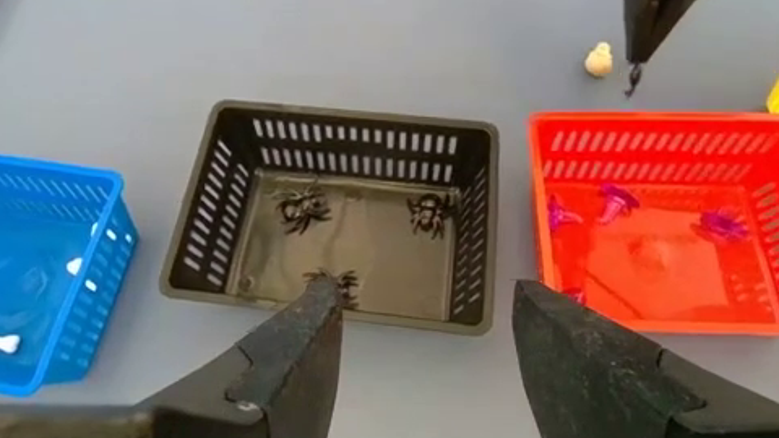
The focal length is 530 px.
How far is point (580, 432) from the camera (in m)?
0.075
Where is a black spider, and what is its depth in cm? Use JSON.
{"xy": [348, 279], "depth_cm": 29.8}
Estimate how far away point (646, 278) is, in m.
0.291
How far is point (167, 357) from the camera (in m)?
0.285
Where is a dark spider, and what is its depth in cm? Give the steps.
Pixel: (304, 210)
Opposite edges: (282, 216), (324, 200)
Size in the image = √((324 − 282)² + (216 − 200)²) = 45 px
True size ≈ 2.7 cm
Distance = focal length × true size ÷ size in the image = 530 × 2.7 ÷ 45 = 31.8 cm
